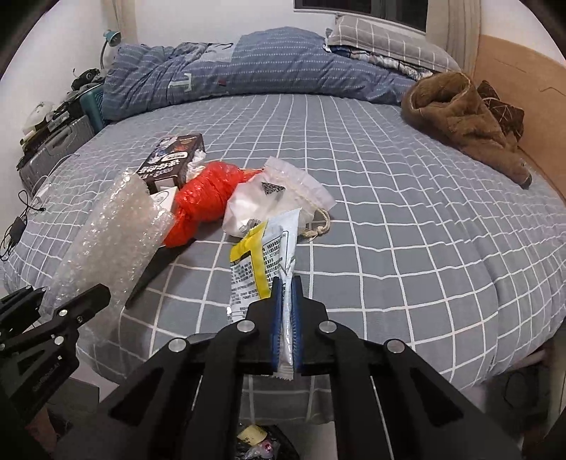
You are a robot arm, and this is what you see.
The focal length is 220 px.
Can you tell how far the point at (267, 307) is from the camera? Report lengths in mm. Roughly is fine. 89mm
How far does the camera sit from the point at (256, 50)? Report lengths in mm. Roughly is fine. 636mm
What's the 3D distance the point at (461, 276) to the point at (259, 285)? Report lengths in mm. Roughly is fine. 229mm
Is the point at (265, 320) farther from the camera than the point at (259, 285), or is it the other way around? The point at (259, 285)
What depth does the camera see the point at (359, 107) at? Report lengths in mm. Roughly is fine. 650mm
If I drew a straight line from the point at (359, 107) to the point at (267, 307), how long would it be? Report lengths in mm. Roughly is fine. 774mm
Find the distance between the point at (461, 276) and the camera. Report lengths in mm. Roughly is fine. 192mm
